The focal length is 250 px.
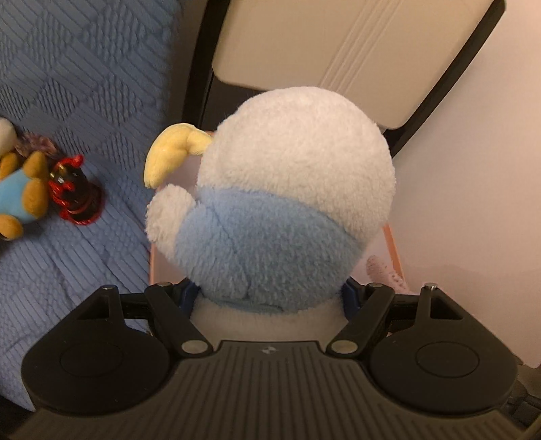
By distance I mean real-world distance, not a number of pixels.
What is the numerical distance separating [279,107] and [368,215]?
0.166 feet

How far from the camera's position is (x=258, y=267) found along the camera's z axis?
8.8 centimetres

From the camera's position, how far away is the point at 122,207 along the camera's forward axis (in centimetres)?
33.1

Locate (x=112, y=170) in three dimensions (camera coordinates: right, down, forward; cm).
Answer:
(-23.7, -7.0, 32.6)

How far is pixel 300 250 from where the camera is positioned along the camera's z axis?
8.6 centimetres

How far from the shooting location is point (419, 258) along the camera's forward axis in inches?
16.21

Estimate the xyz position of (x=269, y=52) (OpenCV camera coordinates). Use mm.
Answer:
(2, -208, 272)

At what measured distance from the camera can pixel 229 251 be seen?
8.7 cm

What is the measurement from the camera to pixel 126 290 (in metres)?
0.293

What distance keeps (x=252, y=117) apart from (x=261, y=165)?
20mm

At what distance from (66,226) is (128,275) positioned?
131 millimetres

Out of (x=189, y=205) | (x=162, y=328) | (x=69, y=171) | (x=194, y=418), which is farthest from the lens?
(x=69, y=171)

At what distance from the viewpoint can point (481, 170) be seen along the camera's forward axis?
307mm

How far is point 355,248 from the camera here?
92mm

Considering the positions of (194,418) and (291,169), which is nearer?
(194,418)

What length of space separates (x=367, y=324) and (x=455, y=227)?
405 millimetres

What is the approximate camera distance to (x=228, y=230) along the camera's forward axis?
0.087 m

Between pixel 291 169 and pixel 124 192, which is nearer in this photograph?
pixel 291 169

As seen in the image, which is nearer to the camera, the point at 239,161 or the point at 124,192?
the point at 239,161

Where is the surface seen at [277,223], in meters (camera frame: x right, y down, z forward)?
(0.003, 0.002, 0.084)

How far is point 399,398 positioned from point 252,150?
0.273 ft

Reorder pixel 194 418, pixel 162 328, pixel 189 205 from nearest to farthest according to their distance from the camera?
pixel 194 418 < pixel 162 328 < pixel 189 205

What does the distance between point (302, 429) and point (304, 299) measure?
0.061 meters
